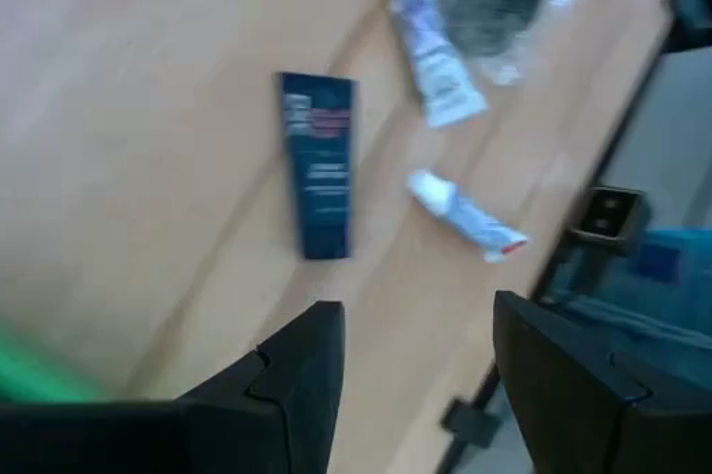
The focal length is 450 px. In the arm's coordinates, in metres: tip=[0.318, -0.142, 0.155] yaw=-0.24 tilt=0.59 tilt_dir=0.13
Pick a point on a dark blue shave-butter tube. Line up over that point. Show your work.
Dark blue shave-butter tube: at (317, 97)
Going straight down, the gripper lands at: (238, 228)
Offset right in the picture ≈ 0.044 m
Offset up in the picture ≈ 0.070 m
Picture right, in the arm's axes = (cos(yaw), sin(yaw)) = (cos(-0.24), sin(-0.24)) = (0.971, -0.238)
Picture up, in the arm's axes = (-sin(yaw), cos(yaw)) = (0.238, 0.971)
Move = offset right × picture right + offset up × picture up = 0.044 × (0.971, -0.238) + 0.070 × (0.238, 0.971) = (0.059, 0.057) m
New position = tip + move = (0.318, -0.142) + (0.059, 0.057) = (0.377, -0.085) m
Length of the move = √(0.059² + 0.057²) = 0.082 m
Lined up before moving (within 0.02 m)? 0.082 ≥ 0.02, so no
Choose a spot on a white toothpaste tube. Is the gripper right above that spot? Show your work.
White toothpaste tube: at (452, 208)
Going straight down, the gripper lands at: (238, 228)
Offset right in the picture ≈ 0.126 m
Offset up in the picture ≈ 0.006 m
Picture right, in the arm's axes = (cos(yaw), sin(yaw)) = (cos(-0.24), sin(-0.24)) = (0.971, -0.238)
Picture up, in the arm's axes = (-sin(yaw), cos(yaw)) = (0.238, 0.971)
Move = offset right × picture right + offset up × picture up = 0.126 × (0.971, -0.238) + 0.006 × (0.238, 0.971) = (0.124, -0.024) m
New position = tip + move = (0.318, -0.142) + (0.124, -0.024) = (0.442, -0.166) m
Length of the move = √(0.124² + (-0.024)²) = 0.126 m
Lined up (within 0.02 m)? 0.126 ≥ 0.02, so no
